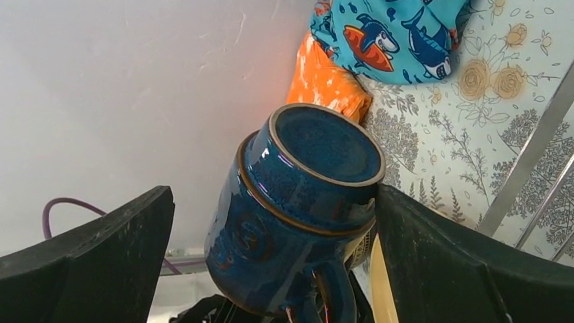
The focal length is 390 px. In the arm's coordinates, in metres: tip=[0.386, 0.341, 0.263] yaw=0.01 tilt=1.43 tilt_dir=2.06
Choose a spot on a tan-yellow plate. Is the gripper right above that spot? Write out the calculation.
Tan-yellow plate: at (387, 322)
Where the gripper would land: (273, 192)
Gap right in the image ~ -0.292 m, after correcting for the viewing angle (in raw pixels, the point is right of the landing spot)
Gap up in the image ~ -0.128 m
Image right, in the arm's axes = (cos(yaw), sin(yaw)) = (cos(0.01), sin(0.01)) = (1.000, 0.010)
Image up, in the arm's axes = (-sin(yaw), cos(yaw)) = (-0.010, 1.000)
Move = gap right * image right + gap up * image up = -0.292 * (1.000, 0.010) + (-0.128) * (-0.010, 1.000) = (-0.291, -0.131) m
Target = tip + move = (0.386, 0.341) + (-0.291, -0.131) = (0.095, 0.210) m
Length of the move = sqrt((-0.291)**2 + (-0.131)**2) = 0.319 m
Lined up (within 0.02 m)? 0.319 >= 0.02, so no
